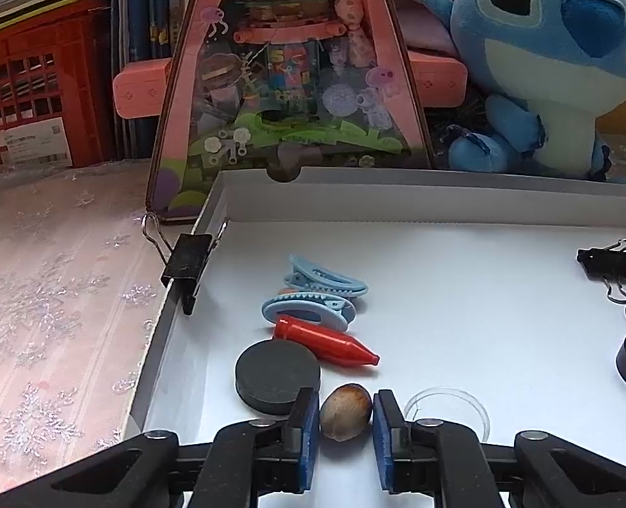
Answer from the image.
Which is more close to camera, the point at (412, 365) or the point at (205, 59)?
The point at (412, 365) is in front.
Between the point at (185, 417) and the point at (603, 342), how much farther out is the latter?
The point at (603, 342) is farther by 1.4 inches.
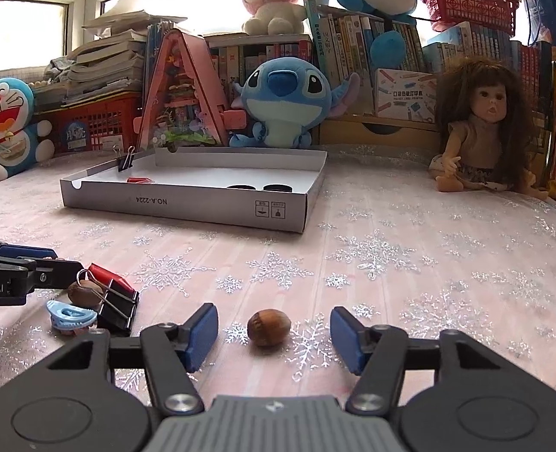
Which is more close to camera, the point at (236, 275) or the point at (114, 404)?
The point at (114, 404) is in front.
